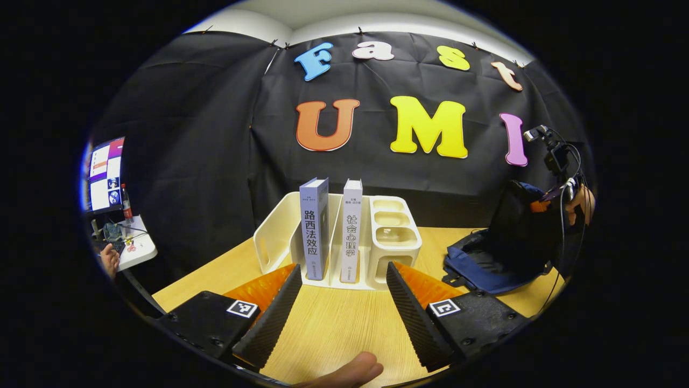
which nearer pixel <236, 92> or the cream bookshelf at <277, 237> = The cream bookshelf at <277, 237>.
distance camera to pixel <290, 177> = 77.8 centimeters.
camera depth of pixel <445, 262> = 37.5 centimeters.
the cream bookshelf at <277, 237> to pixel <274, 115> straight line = 70.4 centimeters.
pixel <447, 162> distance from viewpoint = 60.7 centimeters.
